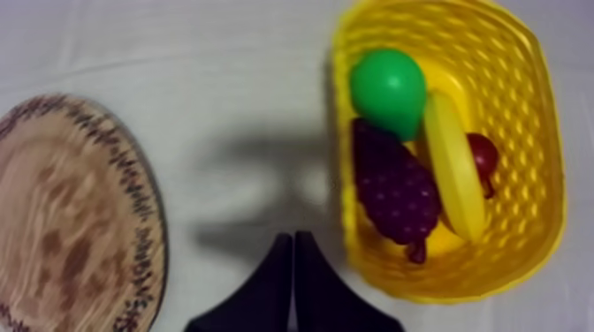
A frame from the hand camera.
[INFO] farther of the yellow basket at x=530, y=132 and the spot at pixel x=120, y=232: The spot at pixel x=120, y=232
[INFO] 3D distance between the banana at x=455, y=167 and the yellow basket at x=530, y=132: 8 centimetres
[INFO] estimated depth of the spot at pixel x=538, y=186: 24 centimetres
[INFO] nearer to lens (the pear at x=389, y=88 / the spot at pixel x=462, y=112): The pear at x=389, y=88
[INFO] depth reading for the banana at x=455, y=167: 25 centimetres
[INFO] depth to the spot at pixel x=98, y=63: 31 centimetres
